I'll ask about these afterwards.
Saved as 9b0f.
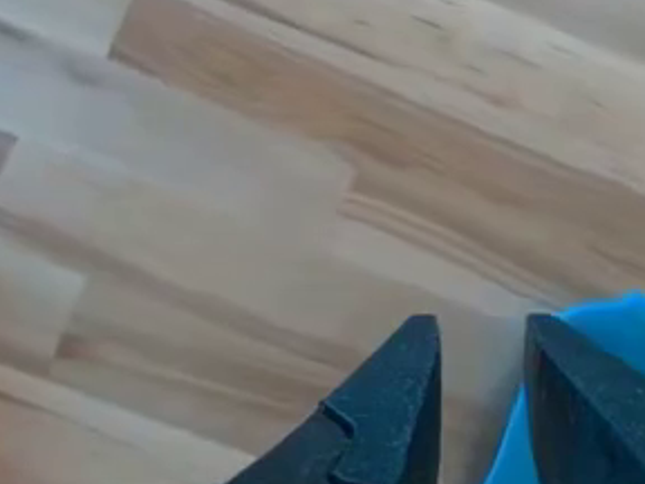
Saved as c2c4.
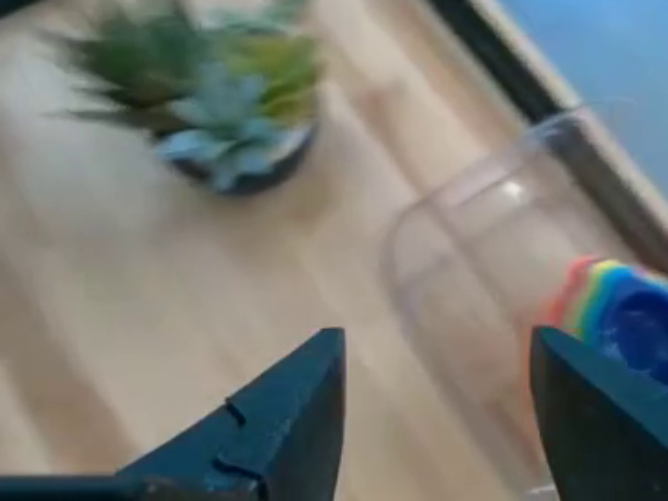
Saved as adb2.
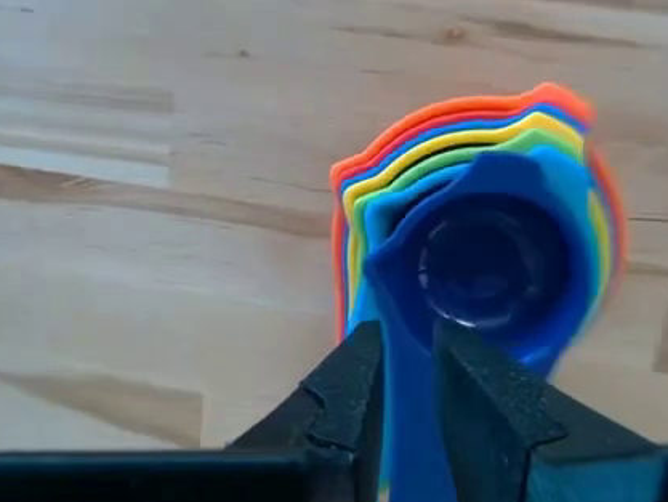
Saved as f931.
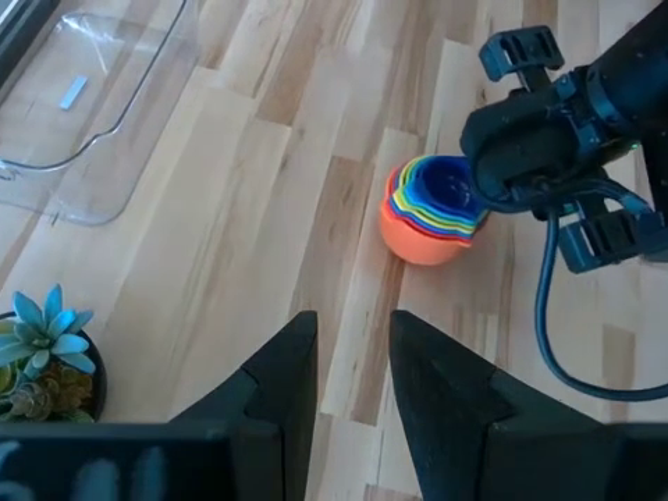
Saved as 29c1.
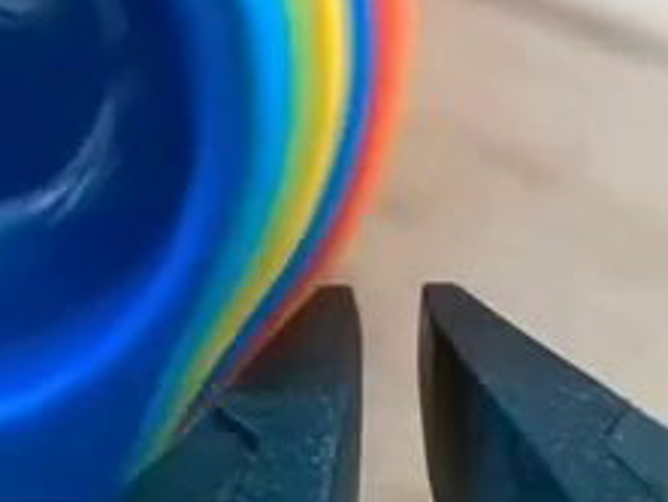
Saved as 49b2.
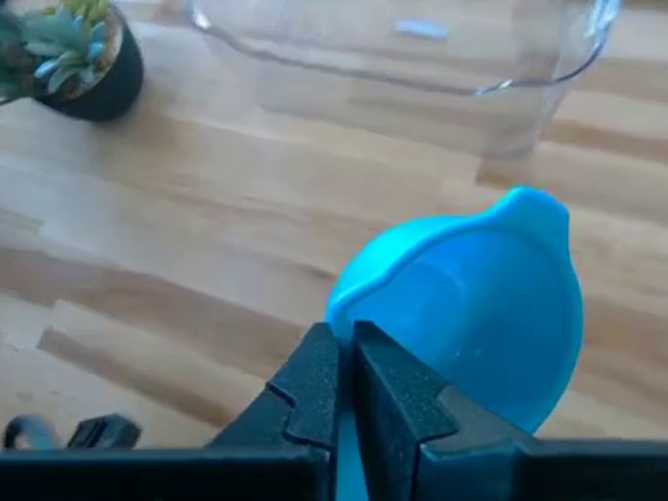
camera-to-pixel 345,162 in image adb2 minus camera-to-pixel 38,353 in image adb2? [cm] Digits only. -5.2
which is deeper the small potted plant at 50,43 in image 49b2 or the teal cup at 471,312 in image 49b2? small potted plant
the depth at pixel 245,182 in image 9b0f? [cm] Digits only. 31.9
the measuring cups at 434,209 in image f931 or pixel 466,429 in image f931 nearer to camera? pixel 466,429 in image f931
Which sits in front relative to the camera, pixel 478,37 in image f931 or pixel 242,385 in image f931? pixel 242,385 in image f931
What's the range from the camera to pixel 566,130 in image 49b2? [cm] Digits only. 36.5
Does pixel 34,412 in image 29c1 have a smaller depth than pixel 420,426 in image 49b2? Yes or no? No
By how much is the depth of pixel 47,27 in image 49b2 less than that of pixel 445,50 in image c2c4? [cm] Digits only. 7.7
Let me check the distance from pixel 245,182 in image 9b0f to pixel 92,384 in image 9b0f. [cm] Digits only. 10.2
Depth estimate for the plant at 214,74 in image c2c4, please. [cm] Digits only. 30.5
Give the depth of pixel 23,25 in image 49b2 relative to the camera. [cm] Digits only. 35.2
